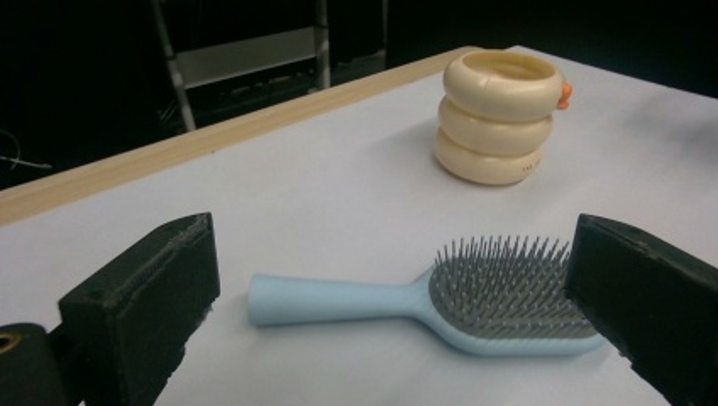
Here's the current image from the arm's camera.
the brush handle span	99 mm
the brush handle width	23 mm
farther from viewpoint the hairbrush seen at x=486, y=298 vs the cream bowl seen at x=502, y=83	The cream bowl
